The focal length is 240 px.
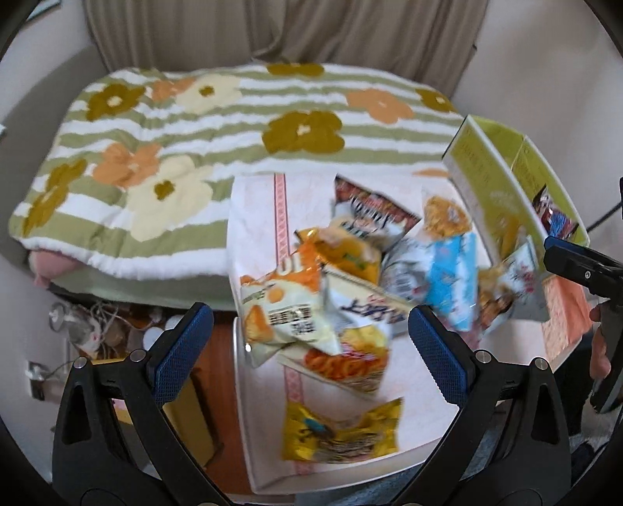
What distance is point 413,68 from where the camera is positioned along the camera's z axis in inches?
42.59

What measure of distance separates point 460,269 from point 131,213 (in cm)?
65.7

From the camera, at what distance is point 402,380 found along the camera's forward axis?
23.3cm

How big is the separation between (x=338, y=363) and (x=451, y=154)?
0.418 meters

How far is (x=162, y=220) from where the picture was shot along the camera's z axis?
469 mm

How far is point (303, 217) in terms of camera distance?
32.7 cm

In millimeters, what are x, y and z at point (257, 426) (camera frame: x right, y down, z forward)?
(-58, 200, 192)

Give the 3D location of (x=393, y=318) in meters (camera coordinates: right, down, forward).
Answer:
(0.072, 0.070, 0.194)

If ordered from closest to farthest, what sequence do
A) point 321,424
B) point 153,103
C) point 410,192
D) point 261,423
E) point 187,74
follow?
point 321,424 < point 261,423 < point 410,192 < point 153,103 < point 187,74

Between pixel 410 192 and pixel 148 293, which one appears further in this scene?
pixel 148 293

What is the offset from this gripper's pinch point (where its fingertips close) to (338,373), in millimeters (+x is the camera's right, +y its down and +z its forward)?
(26, 93, 71)

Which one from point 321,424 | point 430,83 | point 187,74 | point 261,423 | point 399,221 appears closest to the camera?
point 321,424

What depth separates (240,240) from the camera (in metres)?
0.299

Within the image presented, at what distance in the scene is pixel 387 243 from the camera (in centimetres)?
25.7

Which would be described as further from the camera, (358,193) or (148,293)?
(148,293)

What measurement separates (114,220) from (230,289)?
13.73 inches

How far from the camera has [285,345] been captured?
0.223 meters

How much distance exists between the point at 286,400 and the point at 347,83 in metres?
1.119

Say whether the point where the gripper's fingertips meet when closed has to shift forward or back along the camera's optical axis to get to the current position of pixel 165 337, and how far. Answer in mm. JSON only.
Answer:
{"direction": "back", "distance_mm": 56}

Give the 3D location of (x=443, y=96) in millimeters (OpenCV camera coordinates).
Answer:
(728, -786, 1001)

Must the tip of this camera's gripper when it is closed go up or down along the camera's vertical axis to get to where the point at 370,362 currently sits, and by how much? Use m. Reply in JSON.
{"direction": "down", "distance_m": 0.078}

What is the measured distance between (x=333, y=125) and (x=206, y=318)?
0.769 metres

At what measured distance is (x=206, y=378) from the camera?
0.723 meters

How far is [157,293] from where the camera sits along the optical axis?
0.518m

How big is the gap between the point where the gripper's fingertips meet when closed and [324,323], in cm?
6.6

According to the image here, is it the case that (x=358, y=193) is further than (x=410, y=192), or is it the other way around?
(x=410, y=192)

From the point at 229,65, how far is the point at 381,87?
0.838 meters
